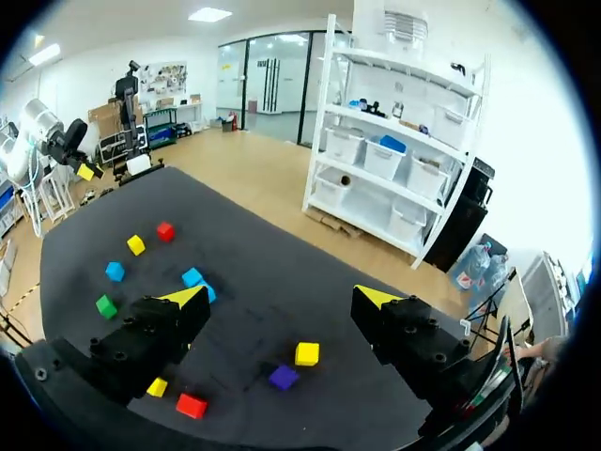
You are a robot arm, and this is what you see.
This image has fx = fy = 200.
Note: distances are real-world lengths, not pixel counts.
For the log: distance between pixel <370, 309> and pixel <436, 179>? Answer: 139 cm
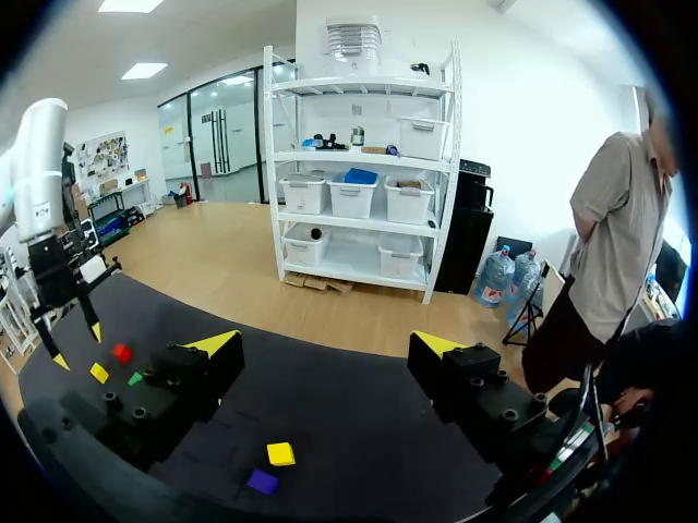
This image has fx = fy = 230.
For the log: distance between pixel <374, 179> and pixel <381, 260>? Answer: 55 cm
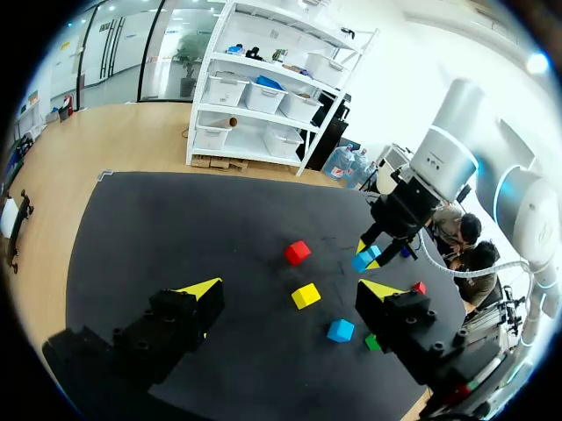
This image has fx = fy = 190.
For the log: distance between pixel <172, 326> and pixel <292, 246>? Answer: 28 cm
